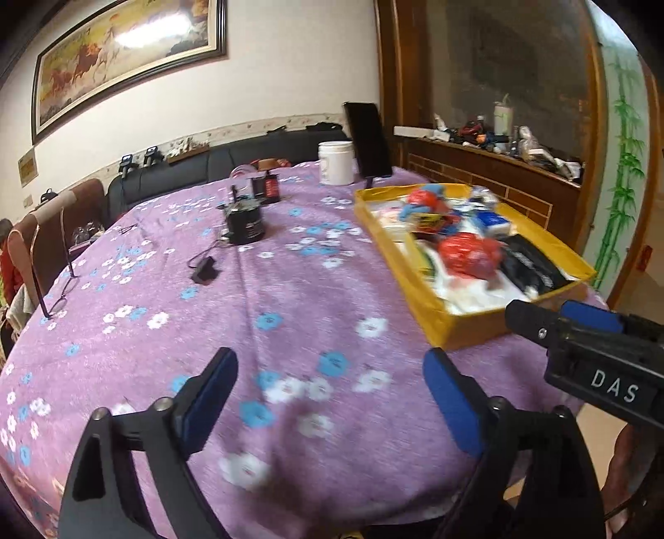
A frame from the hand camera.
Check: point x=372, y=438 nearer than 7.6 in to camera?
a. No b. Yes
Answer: b
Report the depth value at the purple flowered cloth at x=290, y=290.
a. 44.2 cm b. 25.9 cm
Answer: b
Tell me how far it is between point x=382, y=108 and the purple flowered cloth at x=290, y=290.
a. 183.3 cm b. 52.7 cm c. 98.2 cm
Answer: a
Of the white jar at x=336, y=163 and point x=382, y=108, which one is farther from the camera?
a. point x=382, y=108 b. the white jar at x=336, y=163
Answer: a
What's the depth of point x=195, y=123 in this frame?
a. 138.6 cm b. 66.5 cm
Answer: a
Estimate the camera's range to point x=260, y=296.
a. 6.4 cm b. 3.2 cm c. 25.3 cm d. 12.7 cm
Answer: c
